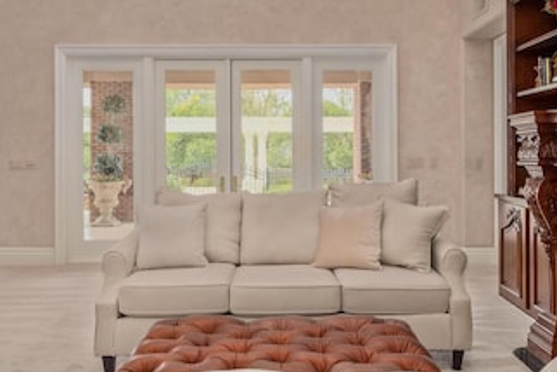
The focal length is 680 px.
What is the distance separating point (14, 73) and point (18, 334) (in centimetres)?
339

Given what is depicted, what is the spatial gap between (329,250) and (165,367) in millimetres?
1818

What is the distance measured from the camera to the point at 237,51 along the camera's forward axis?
6.85m

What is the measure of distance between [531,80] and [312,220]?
200 cm

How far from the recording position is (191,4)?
6.77 meters

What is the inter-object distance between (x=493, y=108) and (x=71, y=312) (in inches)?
171

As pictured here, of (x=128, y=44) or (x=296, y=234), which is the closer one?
(x=296, y=234)

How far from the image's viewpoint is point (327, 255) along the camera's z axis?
387cm

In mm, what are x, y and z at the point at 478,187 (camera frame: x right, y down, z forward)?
(2014, 13, 6794)

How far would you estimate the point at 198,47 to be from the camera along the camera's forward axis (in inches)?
268

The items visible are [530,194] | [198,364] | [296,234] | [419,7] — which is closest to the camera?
[198,364]

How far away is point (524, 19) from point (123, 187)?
4.27m

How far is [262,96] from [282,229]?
10.5 feet

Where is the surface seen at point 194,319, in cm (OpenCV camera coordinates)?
(-35, 56, 290)

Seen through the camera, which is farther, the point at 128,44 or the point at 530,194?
the point at 128,44

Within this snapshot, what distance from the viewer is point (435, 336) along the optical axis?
3492 millimetres

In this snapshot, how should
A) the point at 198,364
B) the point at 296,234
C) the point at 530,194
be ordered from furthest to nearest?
the point at 296,234 → the point at 530,194 → the point at 198,364

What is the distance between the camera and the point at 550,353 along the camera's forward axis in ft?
11.2

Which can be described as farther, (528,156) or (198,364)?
(528,156)

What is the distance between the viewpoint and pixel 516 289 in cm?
497

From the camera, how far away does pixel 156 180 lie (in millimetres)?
7021

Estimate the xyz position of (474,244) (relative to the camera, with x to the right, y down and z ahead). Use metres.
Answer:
(1.98, 0.59, 6.81)

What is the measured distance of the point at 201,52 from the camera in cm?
685
